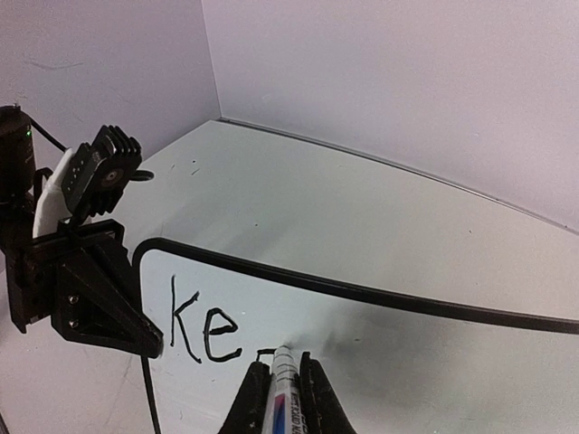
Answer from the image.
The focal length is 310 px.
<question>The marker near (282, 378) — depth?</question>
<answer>8.3 cm or so.</answer>
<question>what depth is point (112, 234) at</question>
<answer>Estimated at 20.8 cm.</answer>
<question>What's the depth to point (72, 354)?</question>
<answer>Approximately 30.2 cm.</answer>
